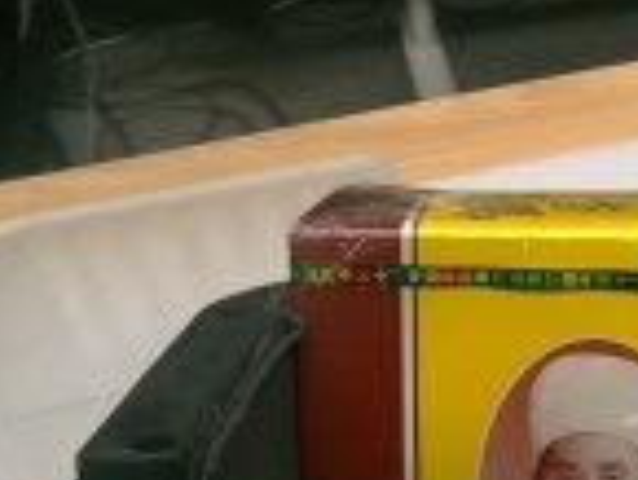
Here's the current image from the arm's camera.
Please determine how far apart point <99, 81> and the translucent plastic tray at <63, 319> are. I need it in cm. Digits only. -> 154.9
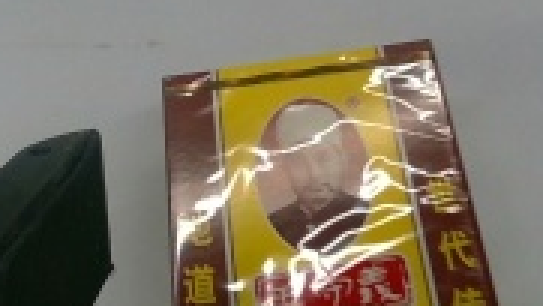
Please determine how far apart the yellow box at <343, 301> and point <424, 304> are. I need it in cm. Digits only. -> 1.5
